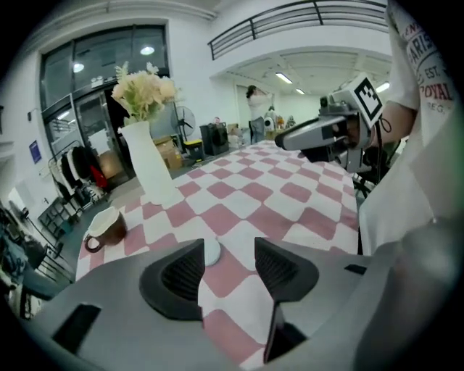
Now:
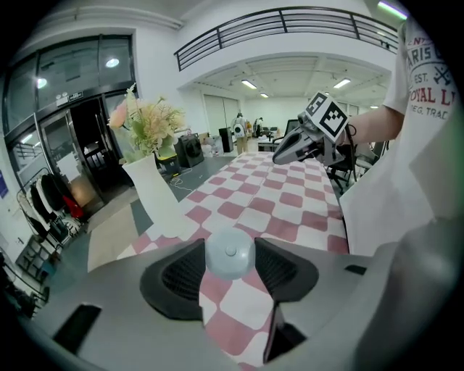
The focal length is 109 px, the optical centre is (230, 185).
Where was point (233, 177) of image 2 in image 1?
[239, 161]
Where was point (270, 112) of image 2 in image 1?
[306, 110]
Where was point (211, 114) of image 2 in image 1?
[243, 105]
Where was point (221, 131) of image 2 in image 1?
[251, 123]
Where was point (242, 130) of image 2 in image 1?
[272, 124]
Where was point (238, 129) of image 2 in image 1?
[267, 122]
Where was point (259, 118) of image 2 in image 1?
[292, 114]
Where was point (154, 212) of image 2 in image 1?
[141, 174]
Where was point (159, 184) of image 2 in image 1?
[149, 149]
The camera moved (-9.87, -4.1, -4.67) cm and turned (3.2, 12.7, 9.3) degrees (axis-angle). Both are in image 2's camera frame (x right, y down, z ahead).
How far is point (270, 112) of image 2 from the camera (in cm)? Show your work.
Same point in image 1: (306, 110)
Lens distortion: too large to triangulate
Estimated depth: about 503.3 cm
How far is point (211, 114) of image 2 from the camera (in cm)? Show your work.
Same point in image 1: (243, 105)
Lens distortion: too large to triangulate
Estimated depth: about 398.0 cm
